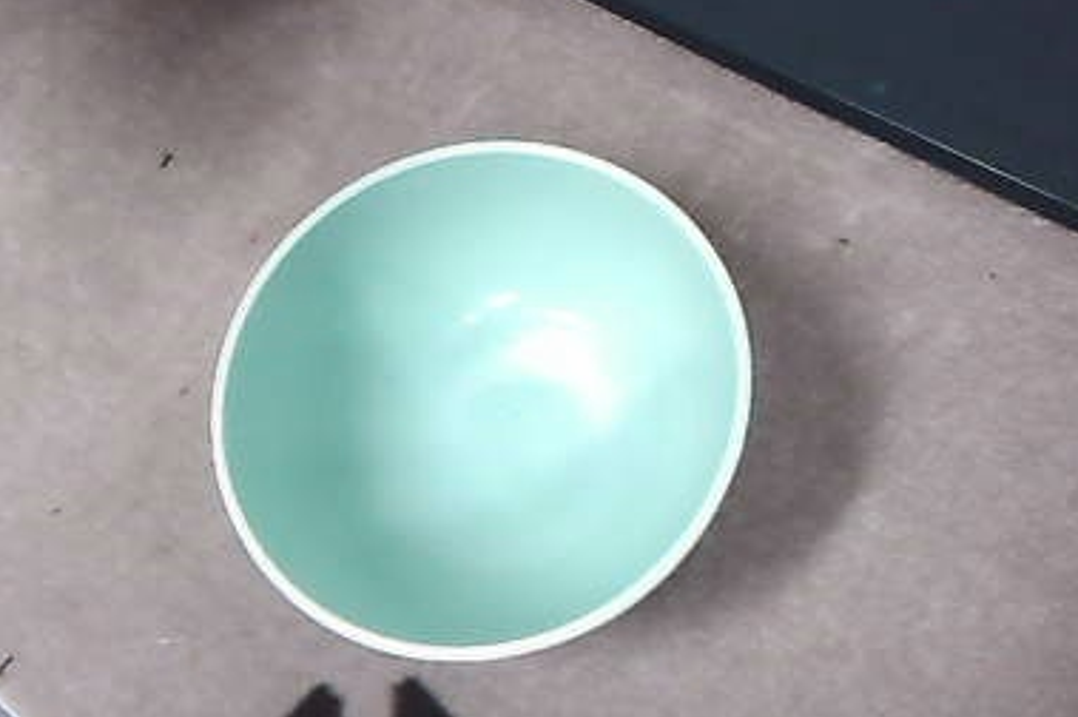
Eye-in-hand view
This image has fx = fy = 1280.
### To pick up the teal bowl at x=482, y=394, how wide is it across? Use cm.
About 12.2 centimetres.

